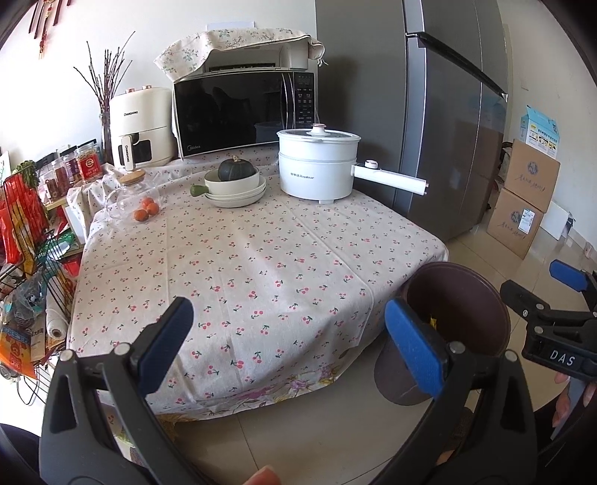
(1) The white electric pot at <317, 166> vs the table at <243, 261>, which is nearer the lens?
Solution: The table is nearer the lens.
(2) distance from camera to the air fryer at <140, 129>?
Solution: About 57 centimeters.
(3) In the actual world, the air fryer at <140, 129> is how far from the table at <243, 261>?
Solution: I'd say 58 centimeters.
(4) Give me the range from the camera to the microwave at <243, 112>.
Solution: 62 centimeters, roughly.
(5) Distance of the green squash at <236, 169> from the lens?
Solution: 56 centimeters or so.
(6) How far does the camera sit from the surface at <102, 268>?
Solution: About 37 centimeters from the camera.
